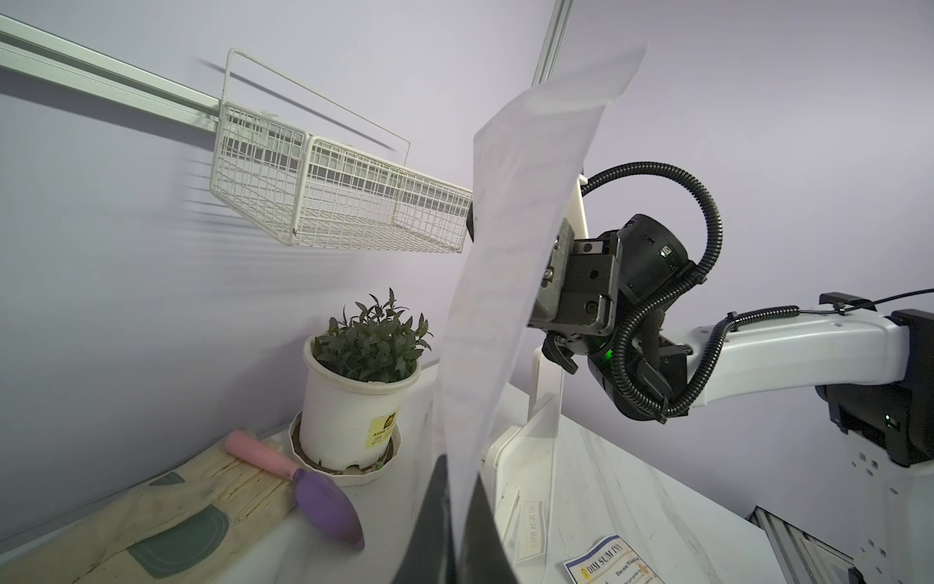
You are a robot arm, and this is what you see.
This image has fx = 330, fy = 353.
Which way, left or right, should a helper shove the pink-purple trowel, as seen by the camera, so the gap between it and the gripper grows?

left

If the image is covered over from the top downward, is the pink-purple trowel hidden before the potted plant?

no

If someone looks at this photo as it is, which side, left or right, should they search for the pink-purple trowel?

left

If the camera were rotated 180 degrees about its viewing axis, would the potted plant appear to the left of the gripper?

no

